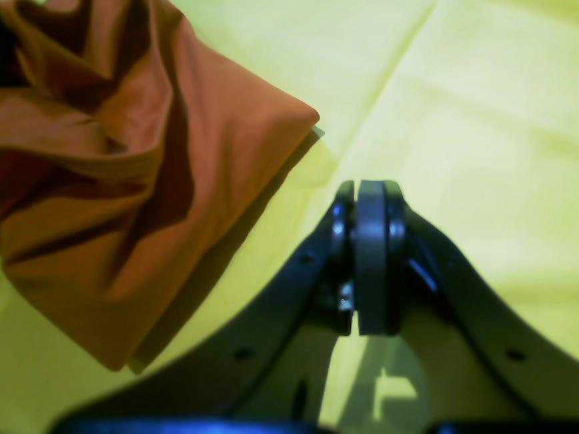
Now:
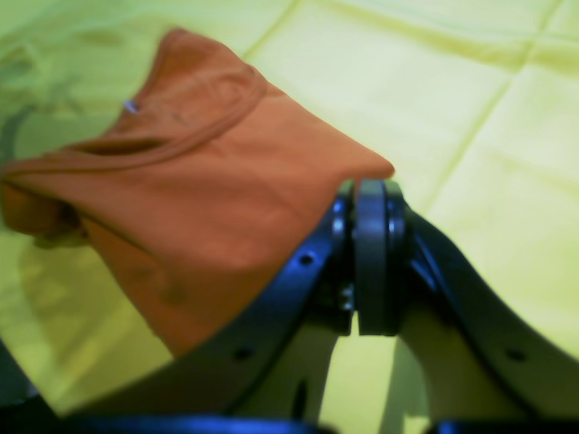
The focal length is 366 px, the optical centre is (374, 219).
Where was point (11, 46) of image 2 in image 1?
out of view
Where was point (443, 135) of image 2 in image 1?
[363, 64]
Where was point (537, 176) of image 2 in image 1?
[462, 107]
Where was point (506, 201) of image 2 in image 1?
[431, 134]
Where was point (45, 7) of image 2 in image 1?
out of view
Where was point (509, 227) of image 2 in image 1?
[435, 161]
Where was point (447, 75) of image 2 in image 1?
out of view
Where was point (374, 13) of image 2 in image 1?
out of view
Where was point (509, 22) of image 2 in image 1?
out of view
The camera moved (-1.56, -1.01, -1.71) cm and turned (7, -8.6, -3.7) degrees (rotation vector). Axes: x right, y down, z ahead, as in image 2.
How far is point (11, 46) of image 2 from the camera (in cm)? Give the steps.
Same point in image 1: out of view, so can't triangulate
Depth by eye ~ 37.0 cm
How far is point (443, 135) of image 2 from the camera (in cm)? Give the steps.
Same point in image 1: (363, 64)
Lens distortion: small
Without the rotation = (363, 64) rotated by (-7, 8.6, 3.7) degrees = (426, 115)
Disparity in y = 115 - 135 = -20 px
Pixels from centre = 115 - 219 = -104 px
Depth = (focal length * move down - pixels from centre * move ahead) / disparity = (366 * (-1.01) - (-104) * (-1.71)) / (-20) = (-369.66 - 177.84) / (-20) = -547.5 / (-20) = 27.4 cm
